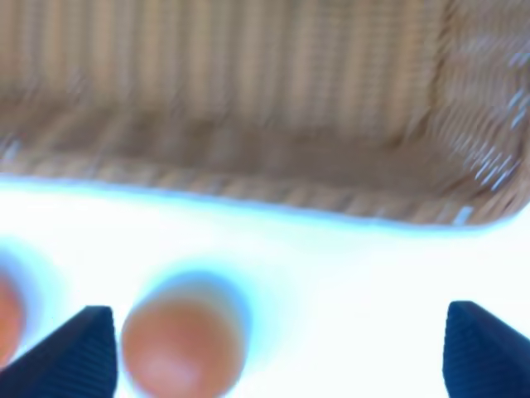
Sliding the basket located at 248,123 over to the peach located at 181,343 would move it in the image in this vertical direction: down.
As viewed by the camera, the basket located at 248,123 sits, relative to the gripper fingers, on the left.
The direction the peach located at 181,343 must move sideways to be horizontally centred in the image is right.
